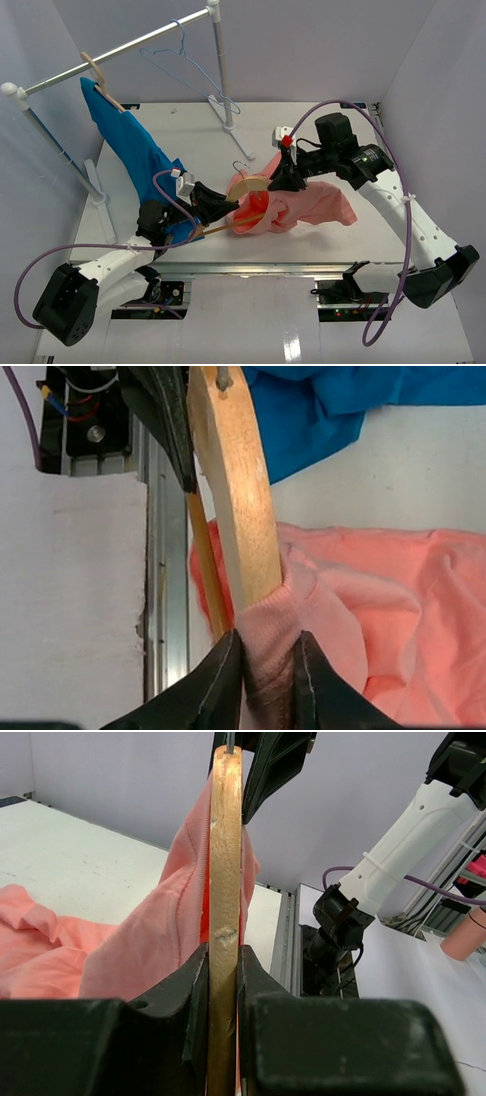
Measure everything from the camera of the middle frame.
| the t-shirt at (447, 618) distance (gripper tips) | 288 mm |
